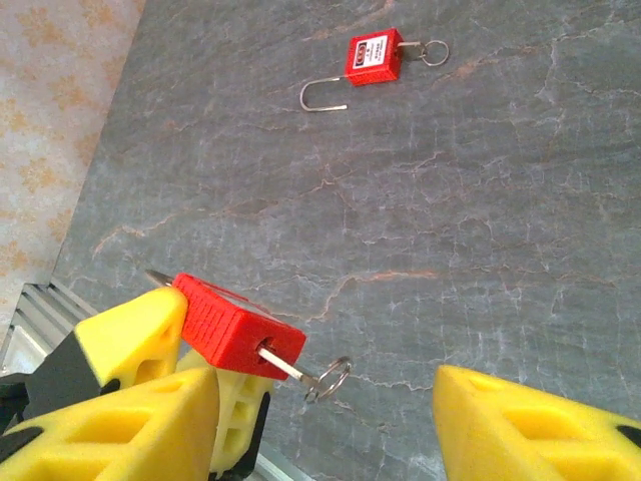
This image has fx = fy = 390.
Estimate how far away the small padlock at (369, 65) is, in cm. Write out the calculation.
Physical size ~ 4.6 cm
Opposite edges: (356, 37), (377, 82)
Size in pixels = sqrt((377 - 356)**2 + (82 - 37)**2) = 50 px
Depth = focal length * physical size / size in pixels = 390 * 4.6 / 50 = 35.9 cm
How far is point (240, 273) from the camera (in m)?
0.401
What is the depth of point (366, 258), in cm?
33.0
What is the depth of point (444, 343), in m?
0.284
